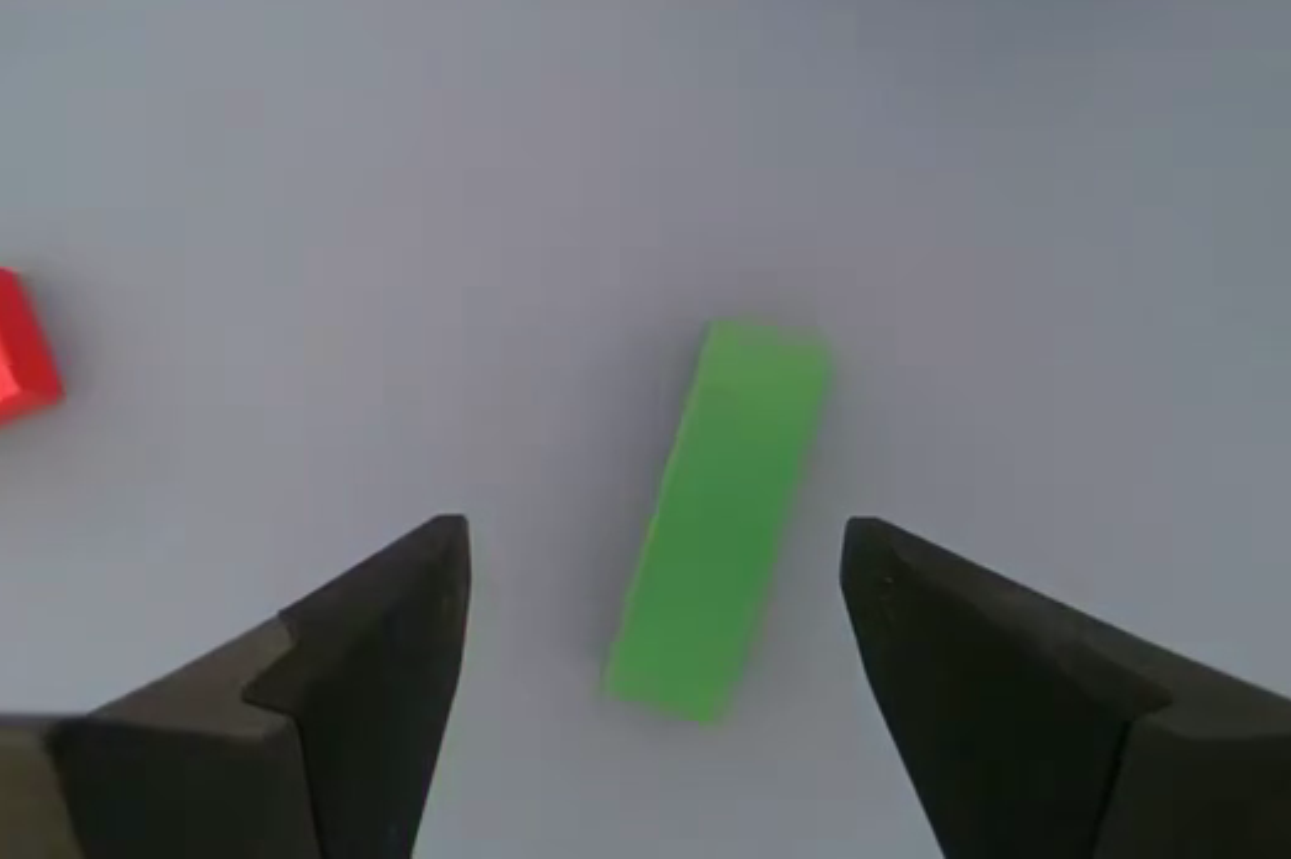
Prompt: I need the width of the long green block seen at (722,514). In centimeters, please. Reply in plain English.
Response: Approximately 2.5 centimeters.

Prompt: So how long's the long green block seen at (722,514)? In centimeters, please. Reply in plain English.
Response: close to 7.6 centimeters

